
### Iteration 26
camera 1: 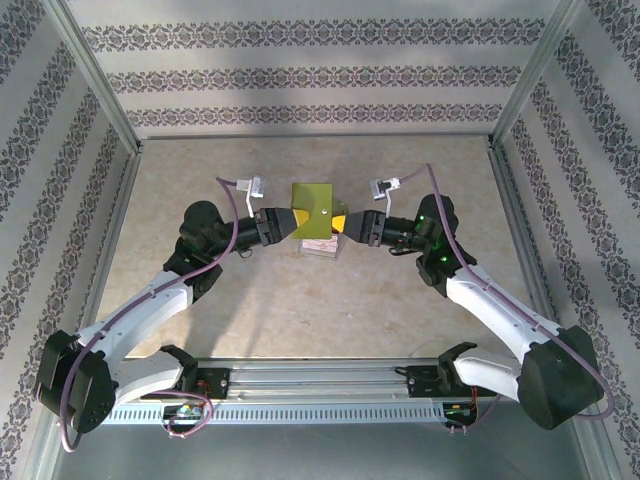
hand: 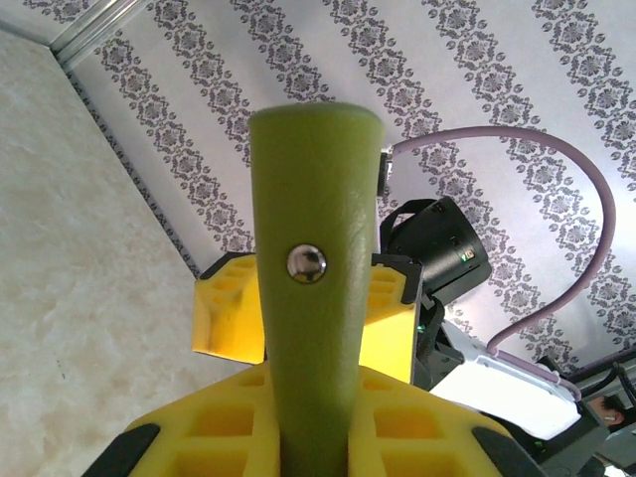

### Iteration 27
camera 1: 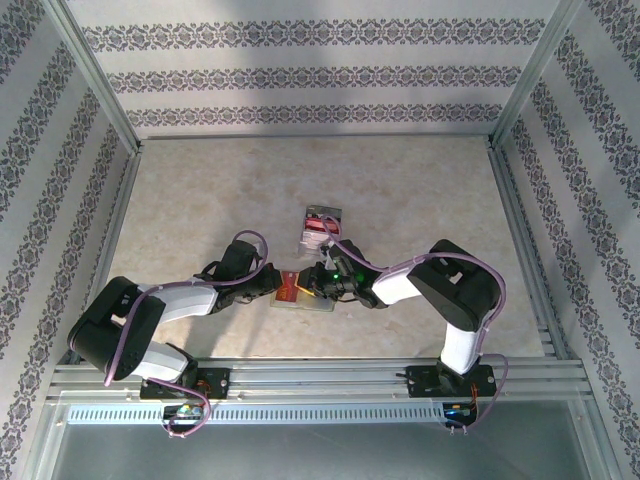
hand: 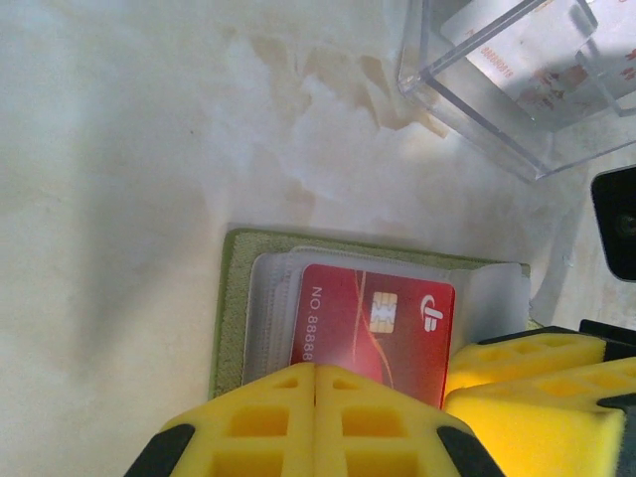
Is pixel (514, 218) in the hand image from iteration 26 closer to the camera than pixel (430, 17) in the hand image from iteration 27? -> No.
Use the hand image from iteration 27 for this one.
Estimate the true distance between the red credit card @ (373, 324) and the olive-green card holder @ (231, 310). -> 0.038 metres.
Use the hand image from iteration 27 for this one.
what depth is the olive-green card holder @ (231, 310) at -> 0.093 metres.
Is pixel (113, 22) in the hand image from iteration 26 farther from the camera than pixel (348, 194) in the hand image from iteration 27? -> Yes.
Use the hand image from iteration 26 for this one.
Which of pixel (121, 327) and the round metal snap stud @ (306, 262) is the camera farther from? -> Pixel (121, 327).
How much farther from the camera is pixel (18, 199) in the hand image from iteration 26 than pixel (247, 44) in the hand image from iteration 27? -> 0.358 metres.
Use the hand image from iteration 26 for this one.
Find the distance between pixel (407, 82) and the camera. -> 0.666 metres.
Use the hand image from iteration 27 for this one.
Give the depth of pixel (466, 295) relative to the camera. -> 0.148 metres.
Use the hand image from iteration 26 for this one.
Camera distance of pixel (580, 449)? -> 0.392 metres.
